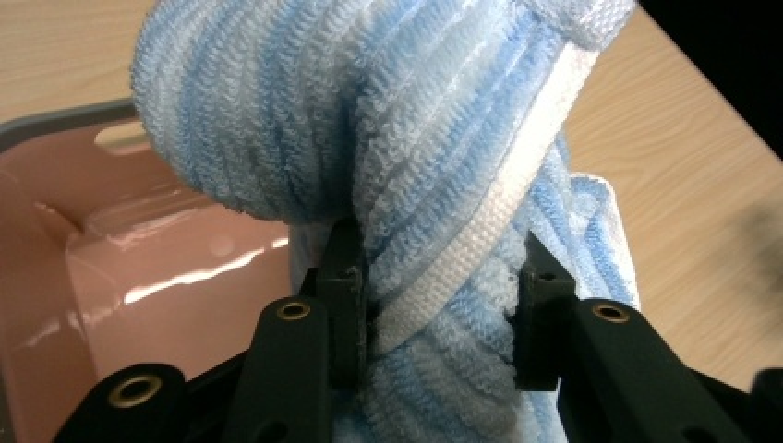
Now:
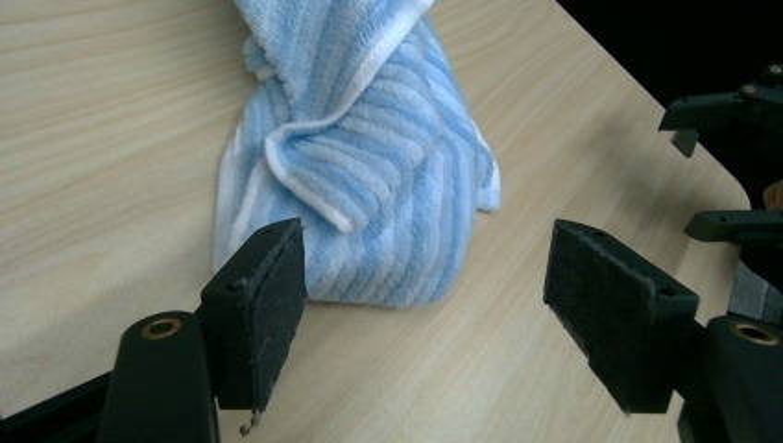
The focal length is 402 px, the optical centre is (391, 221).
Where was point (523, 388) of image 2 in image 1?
hidden
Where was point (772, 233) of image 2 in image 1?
out of view
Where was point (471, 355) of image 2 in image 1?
hidden
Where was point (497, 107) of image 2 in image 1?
[666, 184]
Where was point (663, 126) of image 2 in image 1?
out of view
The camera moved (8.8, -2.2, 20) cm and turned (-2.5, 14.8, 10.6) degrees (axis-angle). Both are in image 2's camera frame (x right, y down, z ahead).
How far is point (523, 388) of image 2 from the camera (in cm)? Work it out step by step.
Same point in image 1: hidden, so can't triangulate
Estimated depth ~ 19.1 cm
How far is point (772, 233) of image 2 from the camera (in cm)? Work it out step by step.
Same point in image 1: out of view, so can't triangulate
Estimated depth ~ 21.5 cm
